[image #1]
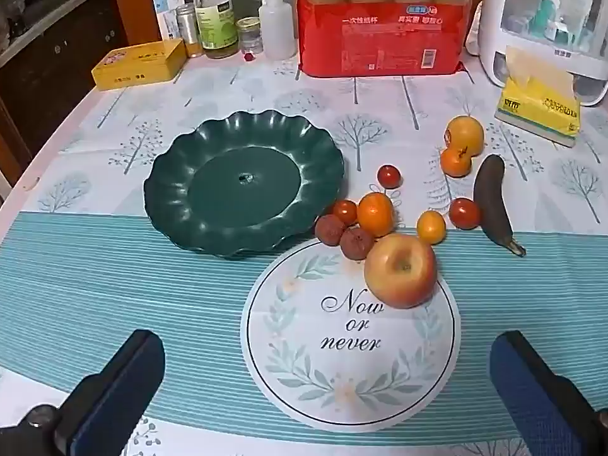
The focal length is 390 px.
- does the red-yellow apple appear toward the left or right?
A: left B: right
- B
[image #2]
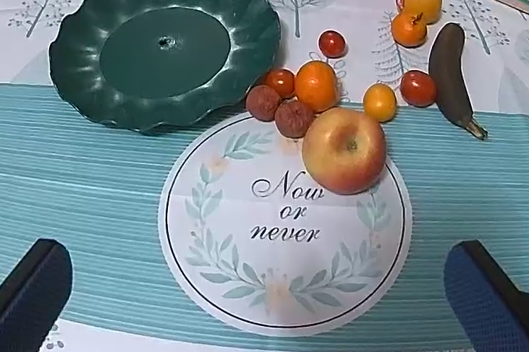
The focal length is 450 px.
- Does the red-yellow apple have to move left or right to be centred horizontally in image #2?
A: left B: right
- A
